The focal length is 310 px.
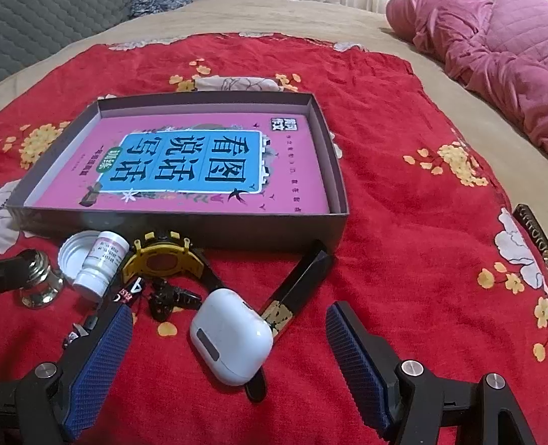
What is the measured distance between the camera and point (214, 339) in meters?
0.17

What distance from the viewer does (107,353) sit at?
8.2 cm

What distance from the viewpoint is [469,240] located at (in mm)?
260

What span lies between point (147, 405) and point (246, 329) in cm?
7.7

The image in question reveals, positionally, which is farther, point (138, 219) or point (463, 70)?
point (463, 70)

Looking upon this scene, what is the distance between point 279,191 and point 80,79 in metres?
0.52

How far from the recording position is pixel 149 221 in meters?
0.22

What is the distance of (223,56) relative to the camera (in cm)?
53.6

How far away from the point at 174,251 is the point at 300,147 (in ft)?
0.62

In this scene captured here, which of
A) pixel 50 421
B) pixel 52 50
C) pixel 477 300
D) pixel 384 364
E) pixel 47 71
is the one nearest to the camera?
pixel 50 421

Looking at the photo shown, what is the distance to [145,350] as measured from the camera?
17.4 centimetres

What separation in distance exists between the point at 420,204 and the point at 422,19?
0.82 metres

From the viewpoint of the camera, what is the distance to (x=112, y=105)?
37.0 centimetres

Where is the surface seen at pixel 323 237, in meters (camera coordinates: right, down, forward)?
(0.037, 0.011, 0.233)

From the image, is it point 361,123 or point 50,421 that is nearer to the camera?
point 50,421

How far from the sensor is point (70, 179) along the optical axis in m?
0.28

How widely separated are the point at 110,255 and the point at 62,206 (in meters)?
0.12

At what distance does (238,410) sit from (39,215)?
0.22 metres

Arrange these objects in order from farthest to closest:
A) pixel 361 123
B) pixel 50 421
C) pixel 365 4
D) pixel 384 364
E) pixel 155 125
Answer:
pixel 365 4
pixel 361 123
pixel 155 125
pixel 384 364
pixel 50 421

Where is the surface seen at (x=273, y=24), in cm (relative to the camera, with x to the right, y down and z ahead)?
(1.9, -63.7, 86.2)

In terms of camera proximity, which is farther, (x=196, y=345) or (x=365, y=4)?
(x=365, y=4)

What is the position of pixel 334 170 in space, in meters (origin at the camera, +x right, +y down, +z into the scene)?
(0.054, -0.046, 0.271)

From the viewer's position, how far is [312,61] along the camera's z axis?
56.9cm
